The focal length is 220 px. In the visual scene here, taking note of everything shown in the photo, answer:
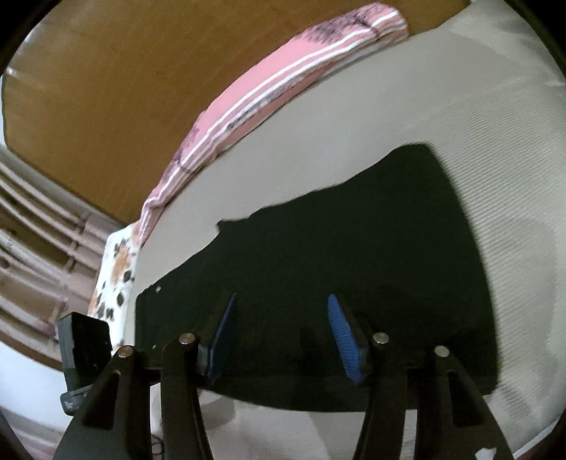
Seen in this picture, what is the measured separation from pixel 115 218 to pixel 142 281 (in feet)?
2.383

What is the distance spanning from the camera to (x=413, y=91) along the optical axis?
0.207 m

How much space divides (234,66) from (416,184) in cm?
58.3

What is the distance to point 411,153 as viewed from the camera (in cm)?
17.4

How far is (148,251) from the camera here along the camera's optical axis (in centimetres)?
66.5

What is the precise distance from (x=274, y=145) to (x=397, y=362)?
14.74 inches

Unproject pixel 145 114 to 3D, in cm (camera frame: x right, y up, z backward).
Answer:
(-46.1, 42.5, -54.7)

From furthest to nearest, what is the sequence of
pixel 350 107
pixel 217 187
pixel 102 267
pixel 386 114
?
pixel 102 267 > pixel 217 187 > pixel 350 107 > pixel 386 114

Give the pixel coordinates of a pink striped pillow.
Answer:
(276, 106)

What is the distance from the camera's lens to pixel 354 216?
0.612 ft

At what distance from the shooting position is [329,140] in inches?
10.86

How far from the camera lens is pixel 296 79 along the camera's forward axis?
0.358 meters

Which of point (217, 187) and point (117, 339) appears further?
point (117, 339)

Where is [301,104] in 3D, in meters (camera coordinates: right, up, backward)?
(0.040, 0.268, -0.373)

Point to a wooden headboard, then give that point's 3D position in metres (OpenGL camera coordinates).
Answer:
(123, 88), at (-0.507, 0.488, -0.436)

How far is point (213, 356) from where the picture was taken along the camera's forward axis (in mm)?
70

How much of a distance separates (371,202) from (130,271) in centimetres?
84.0

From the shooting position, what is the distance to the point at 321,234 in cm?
20.0

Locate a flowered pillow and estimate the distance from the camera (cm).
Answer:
(116,276), 69.1 cm

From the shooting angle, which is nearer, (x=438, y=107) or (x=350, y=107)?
(x=438, y=107)
